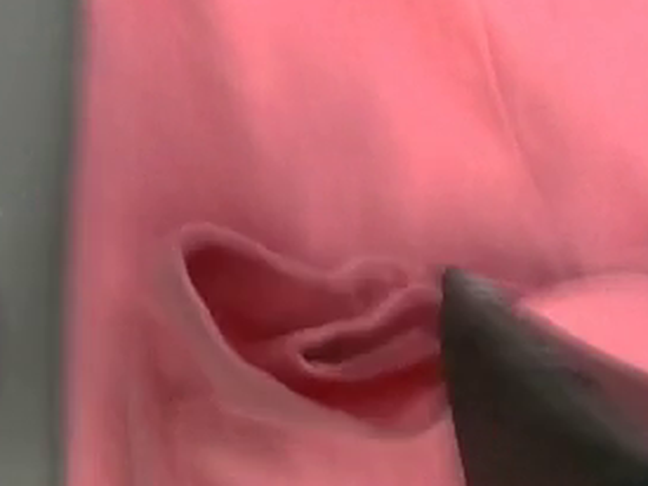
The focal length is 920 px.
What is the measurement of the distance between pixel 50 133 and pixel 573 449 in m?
0.121

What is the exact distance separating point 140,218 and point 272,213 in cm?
2.7

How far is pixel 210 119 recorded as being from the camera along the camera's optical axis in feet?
0.595

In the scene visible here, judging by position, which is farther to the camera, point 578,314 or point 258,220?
point 578,314

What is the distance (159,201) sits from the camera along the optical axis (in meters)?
0.180

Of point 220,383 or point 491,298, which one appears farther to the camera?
point 220,383

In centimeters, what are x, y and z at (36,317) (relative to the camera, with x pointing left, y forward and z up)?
(5.7, 17.8, -1.5)

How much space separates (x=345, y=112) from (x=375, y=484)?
76mm

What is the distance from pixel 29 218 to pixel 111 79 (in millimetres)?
32

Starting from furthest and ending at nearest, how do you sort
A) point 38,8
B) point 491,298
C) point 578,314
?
point 578,314 → point 38,8 → point 491,298

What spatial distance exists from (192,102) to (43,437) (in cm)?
7.2

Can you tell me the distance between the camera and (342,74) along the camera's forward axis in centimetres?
19.1

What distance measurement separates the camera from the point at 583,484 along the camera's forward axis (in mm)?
95

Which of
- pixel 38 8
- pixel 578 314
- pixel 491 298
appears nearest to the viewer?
pixel 491 298

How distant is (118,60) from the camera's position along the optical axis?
0.578ft

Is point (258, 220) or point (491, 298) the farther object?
point (258, 220)

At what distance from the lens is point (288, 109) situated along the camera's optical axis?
0.612 feet

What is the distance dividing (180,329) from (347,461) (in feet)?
0.143

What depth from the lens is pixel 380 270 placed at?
196 millimetres

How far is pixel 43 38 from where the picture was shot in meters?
0.177

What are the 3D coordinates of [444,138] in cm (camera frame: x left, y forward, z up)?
(-2.5, 19.9, 2.2)

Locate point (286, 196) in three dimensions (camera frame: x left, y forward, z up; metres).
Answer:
(0.008, 0.188, 0.009)

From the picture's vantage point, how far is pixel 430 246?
0.655 feet
